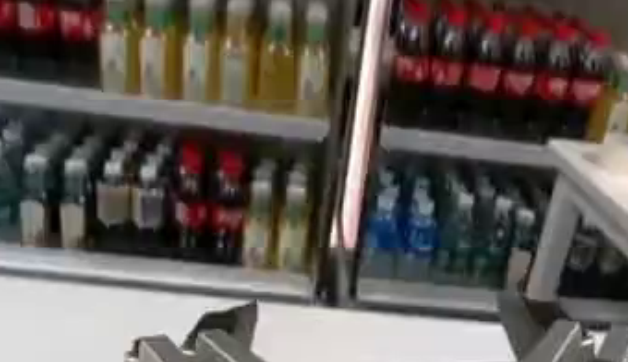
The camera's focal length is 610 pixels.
Question: From the camera, how far is point (281, 141), in centimeters?
Answer: 139.0

Question: Which object, point (398, 41) or point (386, 348), has more distance to the camera?
Answer: point (398, 41)

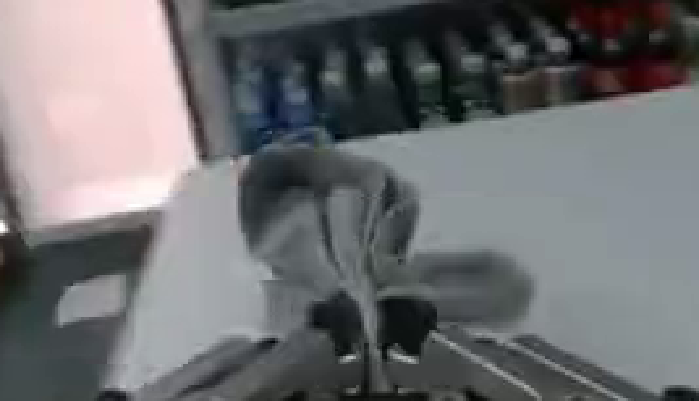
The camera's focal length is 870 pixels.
Question: From the camera, how far is point (608, 336), in centimeters?
Answer: 39.8

Question: Which object, point (383, 38) or point (208, 179), has more distance to the camera?
Answer: point (383, 38)

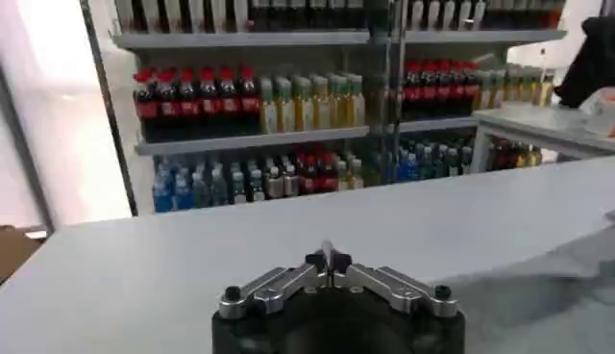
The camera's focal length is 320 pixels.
Question: From the camera, how far is point (101, 180), in centimeters?
Answer: 172.7

Question: Which object, point (478, 23) or point (184, 22), has more distance to the camera?
Answer: point (478, 23)

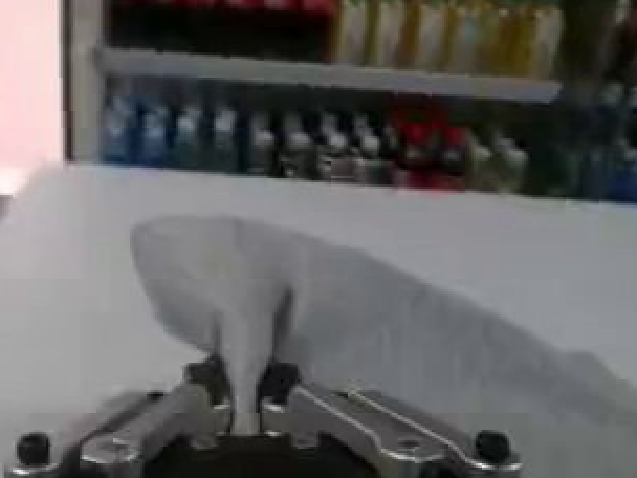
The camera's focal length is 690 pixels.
Question: From the camera, how far is point (453, 227), in centimeters?
Answer: 56.4

Question: Which object, point (13, 59) or point (348, 135), has more distance to the camera?
Answer: point (13, 59)

